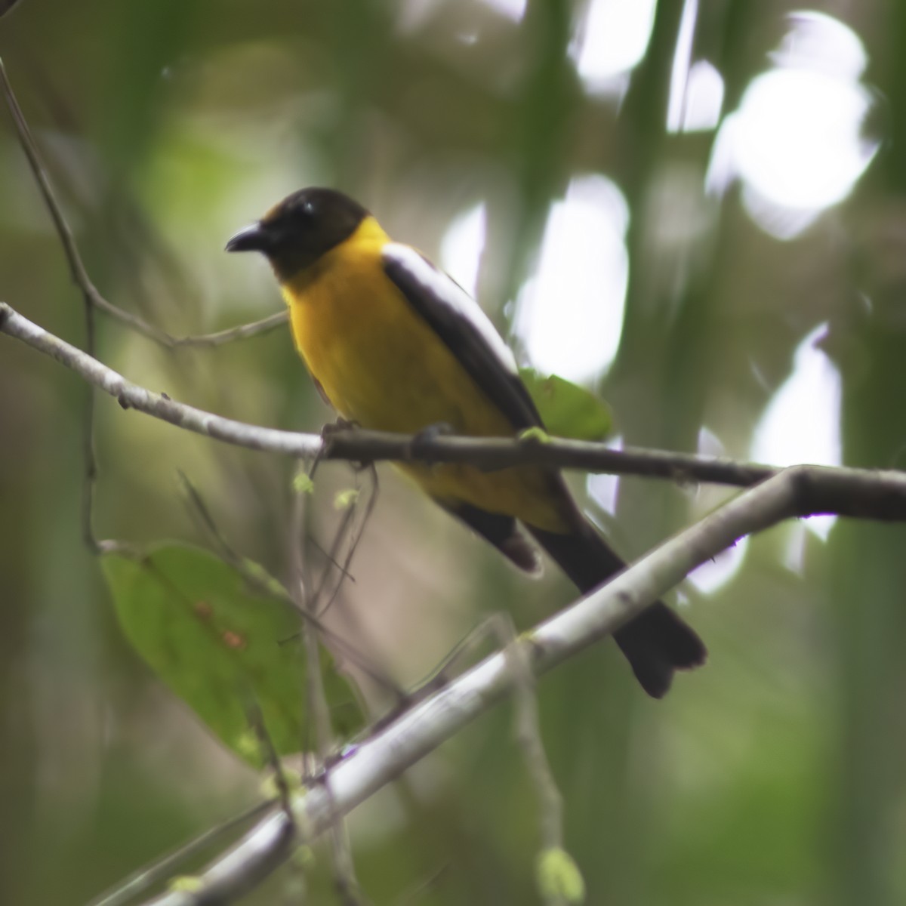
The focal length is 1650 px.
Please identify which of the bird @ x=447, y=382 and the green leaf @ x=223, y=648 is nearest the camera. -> The green leaf.
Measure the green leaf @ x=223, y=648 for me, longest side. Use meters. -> 0.067 meters.
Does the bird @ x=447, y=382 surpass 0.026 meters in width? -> Yes.
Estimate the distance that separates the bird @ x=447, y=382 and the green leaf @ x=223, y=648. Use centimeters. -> 12.0 centimeters.
